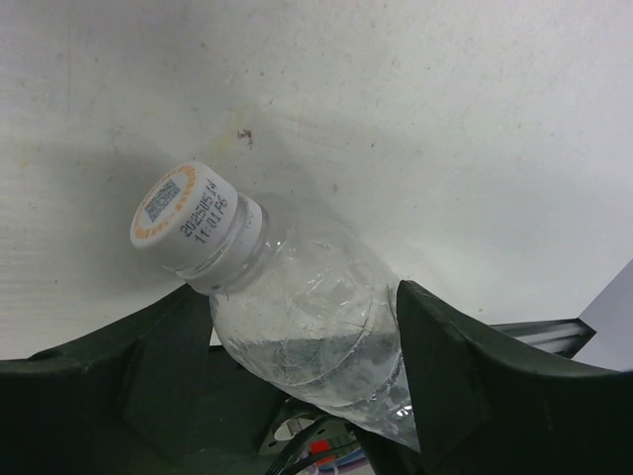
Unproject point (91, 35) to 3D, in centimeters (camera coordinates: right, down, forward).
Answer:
(-5.7, -5.1, 9.8)

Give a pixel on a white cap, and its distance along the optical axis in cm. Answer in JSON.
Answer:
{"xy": [183, 213], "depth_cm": 9.1}

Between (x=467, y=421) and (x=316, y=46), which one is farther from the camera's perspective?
(x=316, y=46)

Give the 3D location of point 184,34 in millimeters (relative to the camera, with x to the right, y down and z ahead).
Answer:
(-36, -56, 107)

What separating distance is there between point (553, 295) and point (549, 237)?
0.316 feet

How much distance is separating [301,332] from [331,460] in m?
0.275

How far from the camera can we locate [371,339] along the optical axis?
13.8cm

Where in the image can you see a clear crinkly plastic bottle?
[307,317]

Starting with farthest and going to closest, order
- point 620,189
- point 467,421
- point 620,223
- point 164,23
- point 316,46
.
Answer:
1. point 620,223
2. point 620,189
3. point 316,46
4. point 164,23
5. point 467,421

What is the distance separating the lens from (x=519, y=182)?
0.710ft

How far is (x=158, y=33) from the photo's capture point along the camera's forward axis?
0.104 metres

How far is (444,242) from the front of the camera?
220mm

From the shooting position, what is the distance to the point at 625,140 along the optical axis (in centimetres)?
23.6

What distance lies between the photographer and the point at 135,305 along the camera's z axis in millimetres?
155

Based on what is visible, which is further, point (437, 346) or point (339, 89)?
point (339, 89)

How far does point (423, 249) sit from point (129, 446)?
17.2cm

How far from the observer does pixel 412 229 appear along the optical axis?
0.200 metres

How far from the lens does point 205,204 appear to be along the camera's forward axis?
0.094m

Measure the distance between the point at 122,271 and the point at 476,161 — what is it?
0.165 metres
